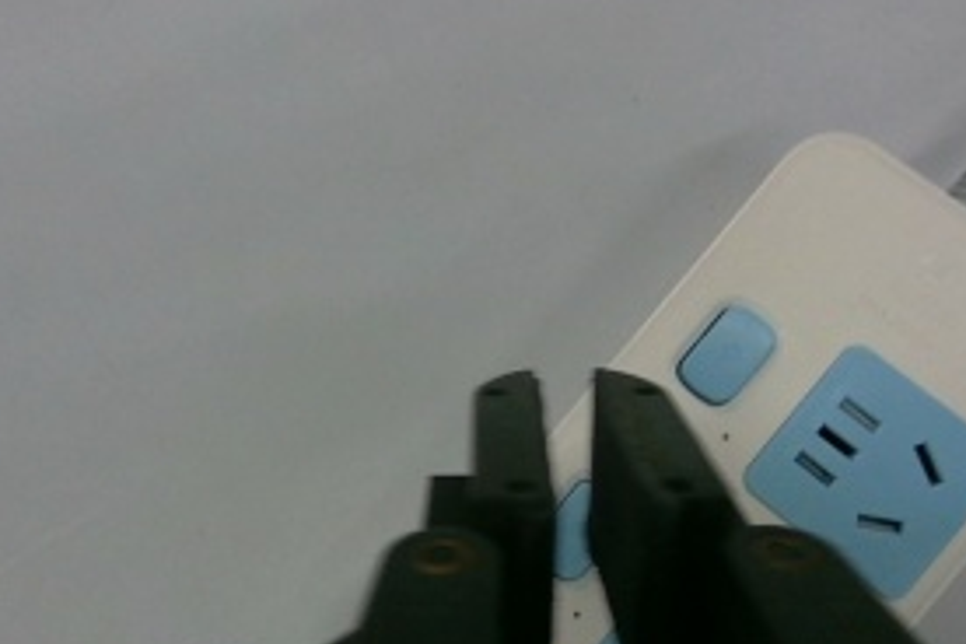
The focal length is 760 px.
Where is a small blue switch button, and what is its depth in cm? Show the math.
Pixel: (733, 348)
Opposite edges: (694, 393), (760, 316)
Span in the image = sqrt((760 - 694)^2 + (393 - 316)^2) = 101 px
True span ≈ 1.9 cm
Distance from the camera = focal length * true span / span in the image = 760 * 1.9 / 101 = 14.3 cm
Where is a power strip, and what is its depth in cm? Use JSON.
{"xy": [876, 355], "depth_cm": 13.7}
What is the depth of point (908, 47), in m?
0.177
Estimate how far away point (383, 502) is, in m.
0.176
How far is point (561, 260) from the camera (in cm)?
17.9
